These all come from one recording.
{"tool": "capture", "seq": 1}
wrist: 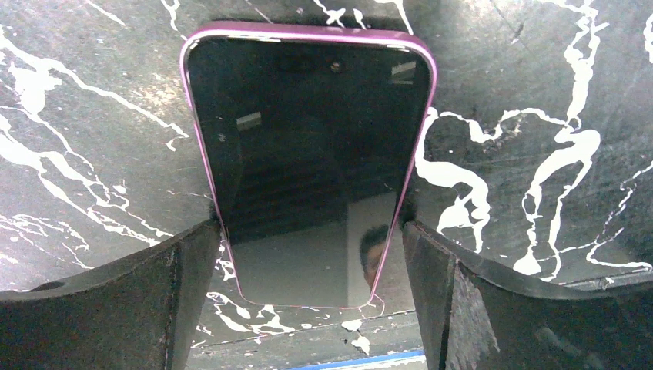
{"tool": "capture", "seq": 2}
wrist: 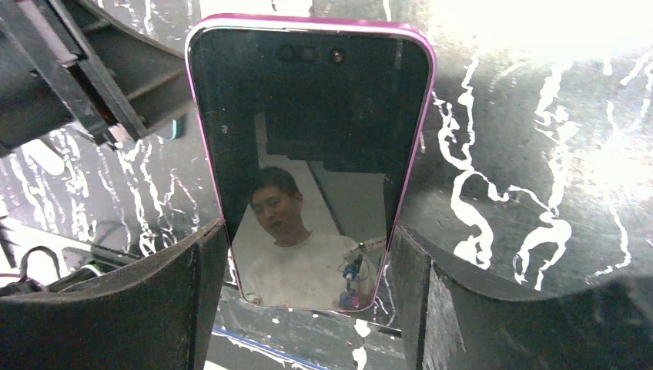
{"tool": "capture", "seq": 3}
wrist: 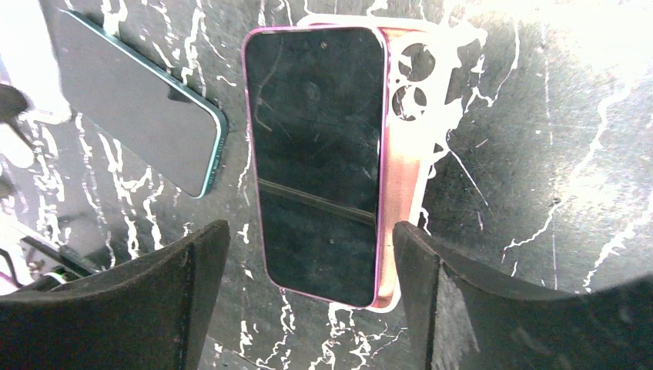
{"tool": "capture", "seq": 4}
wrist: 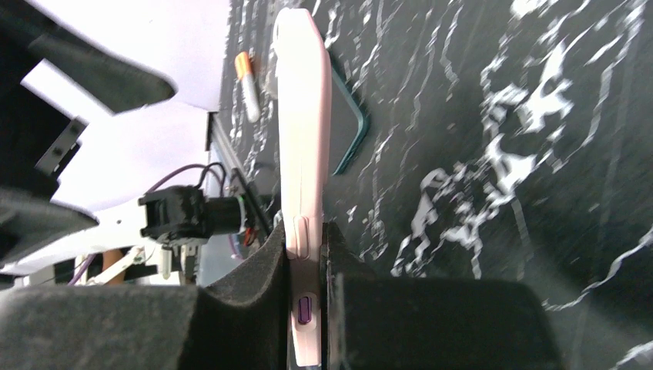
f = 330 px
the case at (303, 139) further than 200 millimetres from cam No
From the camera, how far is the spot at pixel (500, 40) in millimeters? Around 175 millimetres
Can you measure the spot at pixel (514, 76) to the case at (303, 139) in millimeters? Around 140 millimetres
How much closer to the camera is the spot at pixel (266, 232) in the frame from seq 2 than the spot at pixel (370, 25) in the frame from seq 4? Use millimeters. 131 millimetres
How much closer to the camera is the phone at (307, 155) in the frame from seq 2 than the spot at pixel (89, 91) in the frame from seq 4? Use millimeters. 115 millimetres
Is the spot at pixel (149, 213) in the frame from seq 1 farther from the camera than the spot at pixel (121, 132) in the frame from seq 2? No
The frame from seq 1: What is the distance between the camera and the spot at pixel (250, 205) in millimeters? Around 131 millimetres
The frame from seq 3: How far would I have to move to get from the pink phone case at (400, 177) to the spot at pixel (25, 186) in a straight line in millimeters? Around 417 millimetres
